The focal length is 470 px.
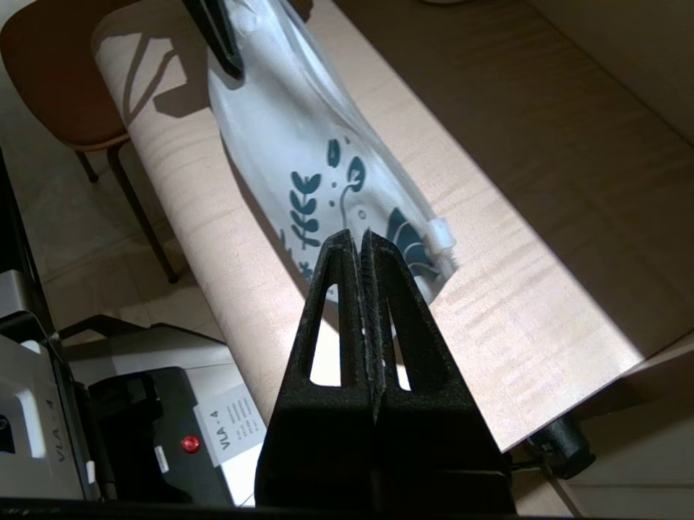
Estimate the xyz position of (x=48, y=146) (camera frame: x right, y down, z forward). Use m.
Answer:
(-0.897, -0.341, 1.330)

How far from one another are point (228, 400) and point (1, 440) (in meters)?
0.379

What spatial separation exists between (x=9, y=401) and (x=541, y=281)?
436 millimetres

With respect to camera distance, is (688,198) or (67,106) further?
(67,106)

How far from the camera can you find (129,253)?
1.171 meters

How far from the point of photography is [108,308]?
1.106 m

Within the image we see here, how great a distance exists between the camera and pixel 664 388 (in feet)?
0.816

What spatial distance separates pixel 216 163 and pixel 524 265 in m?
0.228

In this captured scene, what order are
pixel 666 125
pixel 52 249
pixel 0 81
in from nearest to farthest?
pixel 666 125 → pixel 52 249 → pixel 0 81

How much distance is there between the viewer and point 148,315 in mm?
1095

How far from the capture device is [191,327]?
108.2 centimetres

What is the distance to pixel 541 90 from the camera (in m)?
0.379

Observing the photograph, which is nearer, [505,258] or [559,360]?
[559,360]

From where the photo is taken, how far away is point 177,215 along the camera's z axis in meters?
0.333

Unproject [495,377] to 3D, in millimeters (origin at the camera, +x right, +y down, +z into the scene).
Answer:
(86, 68, 276)

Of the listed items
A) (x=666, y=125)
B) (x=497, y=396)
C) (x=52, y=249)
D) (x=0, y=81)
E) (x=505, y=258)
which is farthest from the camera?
(x=0, y=81)

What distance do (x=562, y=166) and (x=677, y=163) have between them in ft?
0.272

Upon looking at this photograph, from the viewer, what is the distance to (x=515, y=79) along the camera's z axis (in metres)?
0.384

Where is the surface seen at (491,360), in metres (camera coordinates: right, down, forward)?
(0.085, 0.059, 0.280)

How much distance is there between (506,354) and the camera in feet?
0.925

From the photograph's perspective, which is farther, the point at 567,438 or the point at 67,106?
the point at 67,106

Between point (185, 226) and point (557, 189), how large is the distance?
0.876 feet

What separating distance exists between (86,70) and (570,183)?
80.9cm
